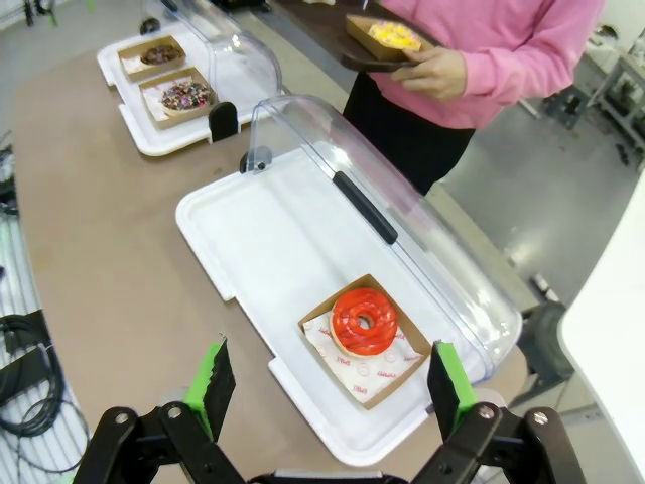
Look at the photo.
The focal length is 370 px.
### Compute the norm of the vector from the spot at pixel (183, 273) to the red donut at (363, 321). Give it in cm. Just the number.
26.0

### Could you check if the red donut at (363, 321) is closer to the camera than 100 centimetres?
Yes

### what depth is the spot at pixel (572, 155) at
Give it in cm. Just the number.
258.2

